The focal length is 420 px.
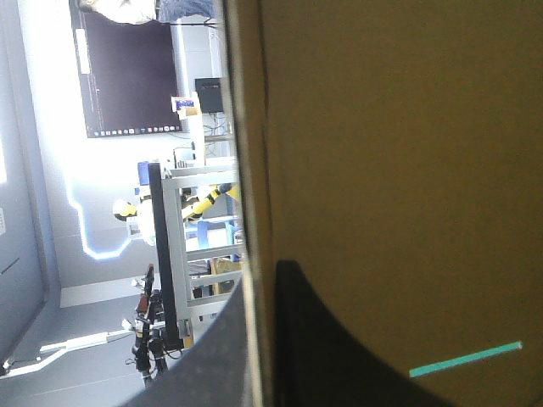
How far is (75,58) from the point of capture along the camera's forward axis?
5.77 m

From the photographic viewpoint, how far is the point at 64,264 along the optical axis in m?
6.27

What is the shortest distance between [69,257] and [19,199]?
1.22 m

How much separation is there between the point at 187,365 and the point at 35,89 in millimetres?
6577

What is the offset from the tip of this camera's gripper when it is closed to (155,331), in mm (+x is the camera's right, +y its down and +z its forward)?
(-697, 888, 2485)

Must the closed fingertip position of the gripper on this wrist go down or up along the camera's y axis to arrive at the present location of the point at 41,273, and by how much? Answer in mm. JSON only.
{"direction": "down", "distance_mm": 1252}

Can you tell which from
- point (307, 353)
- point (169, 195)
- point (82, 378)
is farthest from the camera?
point (82, 378)

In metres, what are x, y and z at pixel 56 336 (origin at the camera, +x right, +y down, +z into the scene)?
(-2.678, 1.948, 5.356)

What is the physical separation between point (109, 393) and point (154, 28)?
4.76 meters

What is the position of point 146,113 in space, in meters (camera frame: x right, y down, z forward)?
(-1.783, -1.012, 6.144)

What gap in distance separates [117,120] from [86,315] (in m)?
2.75

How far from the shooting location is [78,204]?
6.12m

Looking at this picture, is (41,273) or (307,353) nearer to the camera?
(307,353)

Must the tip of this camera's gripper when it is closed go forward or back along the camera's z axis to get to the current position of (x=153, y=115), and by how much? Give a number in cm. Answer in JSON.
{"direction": "forward", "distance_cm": 606.0}

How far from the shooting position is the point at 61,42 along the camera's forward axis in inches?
225.18

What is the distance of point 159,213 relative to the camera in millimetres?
2158

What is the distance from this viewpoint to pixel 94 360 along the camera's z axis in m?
5.33

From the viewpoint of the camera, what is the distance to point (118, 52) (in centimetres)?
590.6

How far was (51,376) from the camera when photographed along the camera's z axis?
506.5 centimetres

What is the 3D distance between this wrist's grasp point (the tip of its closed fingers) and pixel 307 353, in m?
0.05

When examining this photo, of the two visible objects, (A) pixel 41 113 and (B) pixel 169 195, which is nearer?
(B) pixel 169 195

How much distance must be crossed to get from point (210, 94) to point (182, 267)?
4207 mm

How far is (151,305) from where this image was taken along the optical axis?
2.85 meters

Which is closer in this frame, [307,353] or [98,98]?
[307,353]

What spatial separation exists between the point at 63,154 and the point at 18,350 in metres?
2.56

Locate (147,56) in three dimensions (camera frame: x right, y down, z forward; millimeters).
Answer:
(-1730, -1801, 6019)

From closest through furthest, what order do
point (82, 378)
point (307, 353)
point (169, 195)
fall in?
point (307, 353)
point (169, 195)
point (82, 378)
